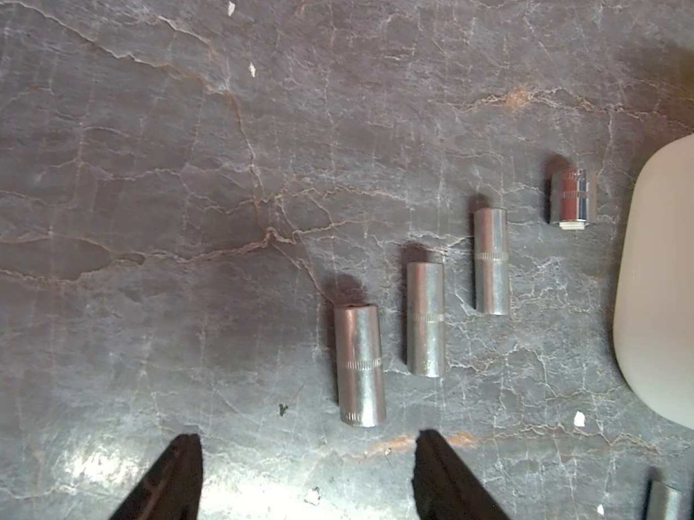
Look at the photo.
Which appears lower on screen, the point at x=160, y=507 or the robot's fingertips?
the point at x=160, y=507
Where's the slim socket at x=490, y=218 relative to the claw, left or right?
right
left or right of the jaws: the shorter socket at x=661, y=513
right
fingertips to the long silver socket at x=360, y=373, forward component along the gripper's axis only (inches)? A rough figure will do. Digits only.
2
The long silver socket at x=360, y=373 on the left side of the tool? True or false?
false
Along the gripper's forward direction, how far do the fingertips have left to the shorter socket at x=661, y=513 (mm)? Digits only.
49
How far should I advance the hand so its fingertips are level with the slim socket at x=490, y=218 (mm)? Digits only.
103
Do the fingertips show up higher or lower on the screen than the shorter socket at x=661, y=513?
higher
